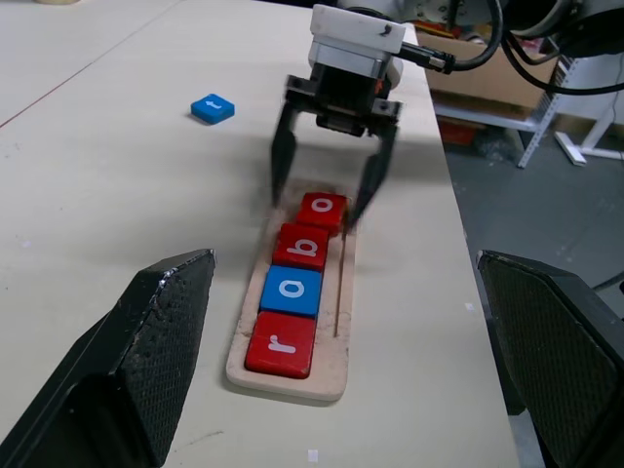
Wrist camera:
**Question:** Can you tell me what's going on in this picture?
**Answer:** A robot arm with a black two-fingered gripper is poised over a wooden holder on a pale tabletop, where red and blue lettered tiles are lined up. Another pair of black gripper fingers frames the view in the foreground. Beyond the table edge there is a grey floor, with a cardboard box and some metal framing in the background.

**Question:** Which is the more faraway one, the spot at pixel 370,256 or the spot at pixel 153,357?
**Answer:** The spot at pixel 370,256

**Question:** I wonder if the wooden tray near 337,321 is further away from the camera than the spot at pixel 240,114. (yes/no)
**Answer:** No

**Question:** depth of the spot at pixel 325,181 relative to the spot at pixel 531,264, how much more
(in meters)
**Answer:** 0.243 meters

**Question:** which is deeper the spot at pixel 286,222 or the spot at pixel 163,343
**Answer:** The spot at pixel 286,222

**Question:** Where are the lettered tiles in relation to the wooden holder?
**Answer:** Four of them sit in a row in the wooden holder, while another lies on the table away from it.

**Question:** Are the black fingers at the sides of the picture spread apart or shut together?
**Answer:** They are open, with a wide gap between them.

